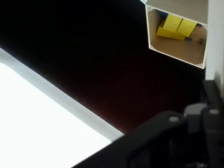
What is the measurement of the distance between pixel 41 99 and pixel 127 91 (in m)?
0.328

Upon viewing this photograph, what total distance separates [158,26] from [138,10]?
519 millimetres

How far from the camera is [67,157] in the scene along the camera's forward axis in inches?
44.99

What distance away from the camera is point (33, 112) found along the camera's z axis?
113.7cm

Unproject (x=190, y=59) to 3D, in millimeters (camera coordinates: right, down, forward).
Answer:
(165, -51, 586)

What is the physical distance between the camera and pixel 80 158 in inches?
45.54

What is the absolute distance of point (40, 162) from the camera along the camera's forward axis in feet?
3.636

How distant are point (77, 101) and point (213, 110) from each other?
1049 millimetres

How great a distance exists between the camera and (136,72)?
112.0 centimetres

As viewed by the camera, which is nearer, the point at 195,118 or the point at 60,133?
the point at 195,118

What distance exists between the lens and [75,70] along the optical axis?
1.128 meters

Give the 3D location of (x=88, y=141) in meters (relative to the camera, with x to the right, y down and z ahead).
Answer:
(-0.087, 0.226, 1.180)

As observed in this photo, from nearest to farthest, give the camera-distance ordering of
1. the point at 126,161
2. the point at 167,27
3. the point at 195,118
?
1. the point at 126,161
2. the point at 195,118
3. the point at 167,27

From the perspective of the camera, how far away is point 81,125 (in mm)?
1182

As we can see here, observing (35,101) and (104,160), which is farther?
(35,101)

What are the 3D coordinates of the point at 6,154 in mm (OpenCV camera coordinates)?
(-355, 243, 1079)

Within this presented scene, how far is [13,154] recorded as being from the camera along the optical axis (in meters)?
1.086

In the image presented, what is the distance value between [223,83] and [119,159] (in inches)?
2.98

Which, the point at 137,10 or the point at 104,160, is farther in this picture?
the point at 137,10

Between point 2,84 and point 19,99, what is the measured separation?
8.3 centimetres

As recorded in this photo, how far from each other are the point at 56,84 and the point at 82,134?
0.221 metres

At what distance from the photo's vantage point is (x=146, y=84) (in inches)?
43.99

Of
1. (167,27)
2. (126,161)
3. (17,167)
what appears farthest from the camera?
(17,167)
